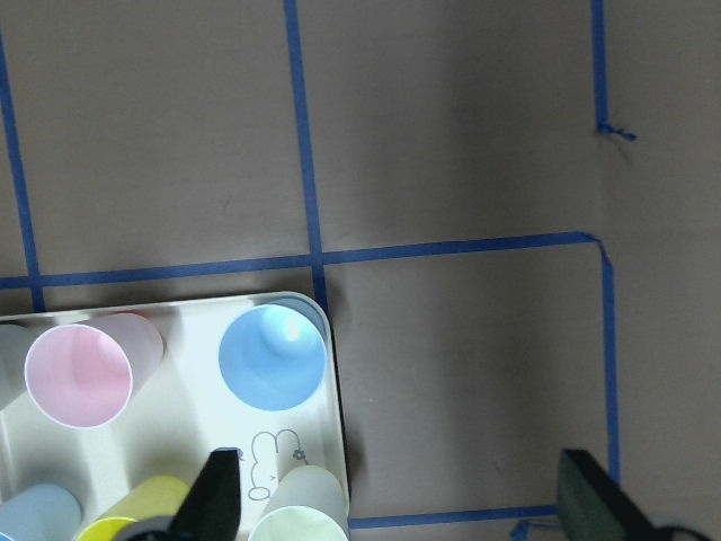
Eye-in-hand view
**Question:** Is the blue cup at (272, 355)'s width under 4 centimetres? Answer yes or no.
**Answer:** no

